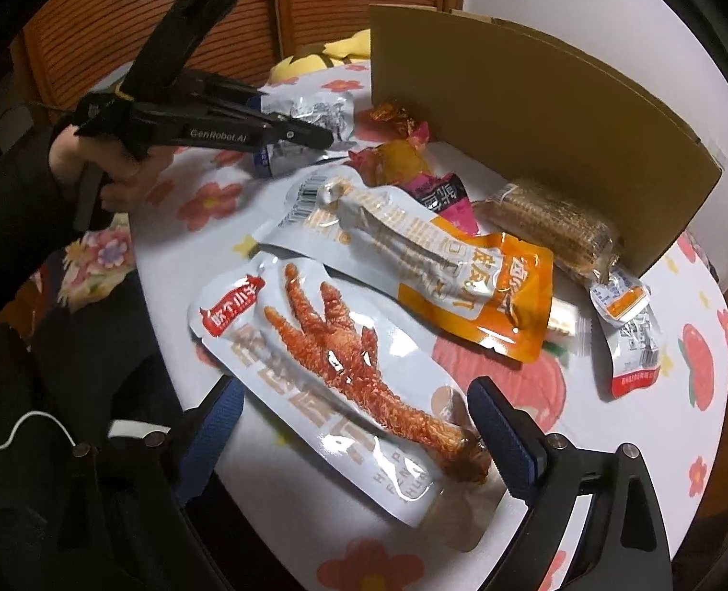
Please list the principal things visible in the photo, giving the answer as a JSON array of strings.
["pouch containing a chicken foot", "orange-and-white pouch", "brown item in clear packaging", "small colourful wrappers", "small white packet with red and orange areas", "cardboard box", "black handheld gripper", "human hand", "gripper jaws", "table"]

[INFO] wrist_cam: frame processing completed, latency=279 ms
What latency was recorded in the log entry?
The recorded latency was 279 ms.

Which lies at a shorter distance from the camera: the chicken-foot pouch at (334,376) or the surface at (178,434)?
surface at (178,434)

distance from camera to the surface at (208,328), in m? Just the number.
0.136

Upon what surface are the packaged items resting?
The items are resting on a table with a white surface decorated with floral and fruit patterns.

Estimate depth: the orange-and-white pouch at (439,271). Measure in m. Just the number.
0.133

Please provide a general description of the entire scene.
Several packaged snacks, including a pouch with a reddish-brown chicken foot visible inside, lie near a cardboard box. The dark jaws of a gripper appear at the bottom of the view, while a person's hand holds a second black gripper at the upper left.

